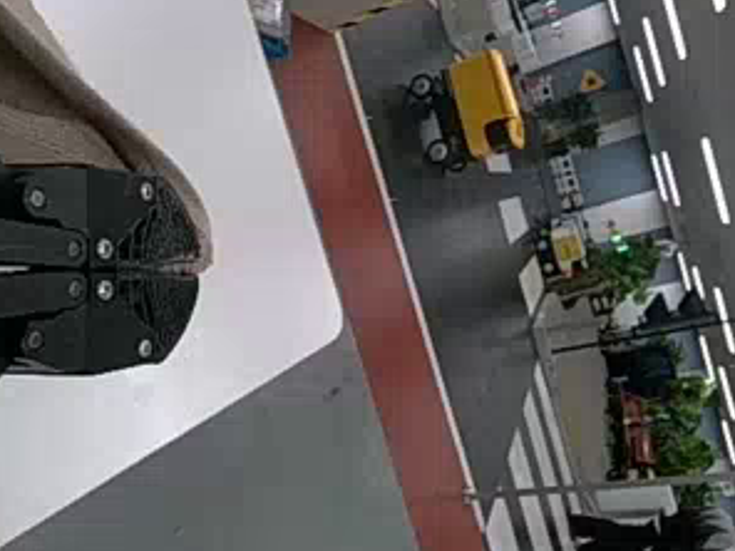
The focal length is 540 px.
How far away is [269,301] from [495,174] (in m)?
6.786

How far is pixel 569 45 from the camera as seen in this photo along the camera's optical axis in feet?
42.626

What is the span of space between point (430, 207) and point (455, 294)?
68.7cm

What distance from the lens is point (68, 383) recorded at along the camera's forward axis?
13.86 inches

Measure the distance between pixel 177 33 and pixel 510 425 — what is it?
4.529 metres

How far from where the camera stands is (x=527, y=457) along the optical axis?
15.768ft

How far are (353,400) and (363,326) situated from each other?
0.410 metres

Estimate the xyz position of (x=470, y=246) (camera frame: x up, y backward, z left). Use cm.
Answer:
(25.9, -483.3, -93.0)

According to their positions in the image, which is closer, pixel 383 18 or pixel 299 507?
pixel 299 507

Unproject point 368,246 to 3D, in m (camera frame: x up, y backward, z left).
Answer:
(0.153, -2.861, -0.009)

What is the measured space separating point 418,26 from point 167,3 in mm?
5134

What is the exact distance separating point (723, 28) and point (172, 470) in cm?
658.3

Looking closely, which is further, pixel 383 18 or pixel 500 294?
pixel 500 294

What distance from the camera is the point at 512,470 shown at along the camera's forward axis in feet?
14.193

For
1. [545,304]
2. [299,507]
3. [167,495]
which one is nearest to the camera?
[167,495]

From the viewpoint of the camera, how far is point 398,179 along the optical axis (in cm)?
355.3

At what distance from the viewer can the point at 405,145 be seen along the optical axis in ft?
12.751

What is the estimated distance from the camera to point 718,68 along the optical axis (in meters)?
5.915

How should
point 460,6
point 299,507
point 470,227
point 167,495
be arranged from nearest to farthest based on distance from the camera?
point 167,495, point 299,507, point 470,227, point 460,6

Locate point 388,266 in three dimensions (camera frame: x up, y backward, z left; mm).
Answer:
(51, -3054, -122)

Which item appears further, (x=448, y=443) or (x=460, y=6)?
(x=460, y=6)

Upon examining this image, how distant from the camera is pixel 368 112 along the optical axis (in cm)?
334.7

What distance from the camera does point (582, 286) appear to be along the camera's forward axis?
27.502ft
